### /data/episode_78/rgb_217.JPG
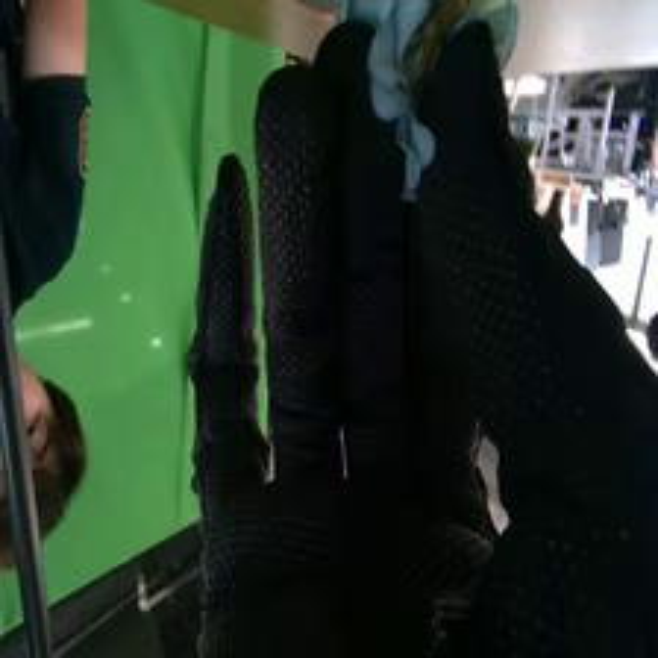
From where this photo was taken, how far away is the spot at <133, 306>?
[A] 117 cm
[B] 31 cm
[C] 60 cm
A
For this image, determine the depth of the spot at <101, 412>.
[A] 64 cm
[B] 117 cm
B
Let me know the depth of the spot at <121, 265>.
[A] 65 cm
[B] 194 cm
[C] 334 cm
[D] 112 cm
D
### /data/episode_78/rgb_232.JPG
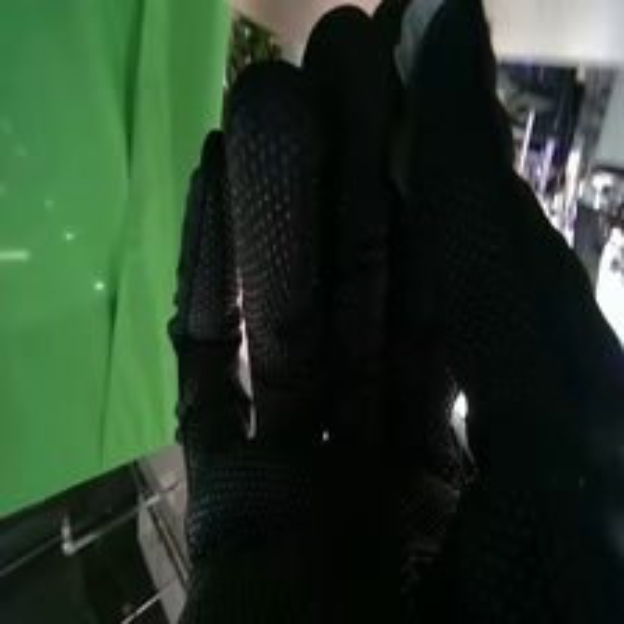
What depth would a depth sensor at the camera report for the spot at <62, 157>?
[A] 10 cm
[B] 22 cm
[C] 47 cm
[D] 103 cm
D
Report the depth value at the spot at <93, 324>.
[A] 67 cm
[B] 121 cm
B
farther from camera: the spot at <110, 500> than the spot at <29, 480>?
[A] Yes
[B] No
A
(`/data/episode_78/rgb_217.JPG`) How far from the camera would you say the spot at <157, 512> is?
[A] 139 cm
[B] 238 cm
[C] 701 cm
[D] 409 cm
A
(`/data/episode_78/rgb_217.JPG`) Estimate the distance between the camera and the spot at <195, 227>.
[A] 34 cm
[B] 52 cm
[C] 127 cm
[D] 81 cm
C
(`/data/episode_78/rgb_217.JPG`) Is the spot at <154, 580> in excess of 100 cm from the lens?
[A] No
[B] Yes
B
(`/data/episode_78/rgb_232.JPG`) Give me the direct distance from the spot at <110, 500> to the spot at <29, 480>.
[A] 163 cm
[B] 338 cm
A
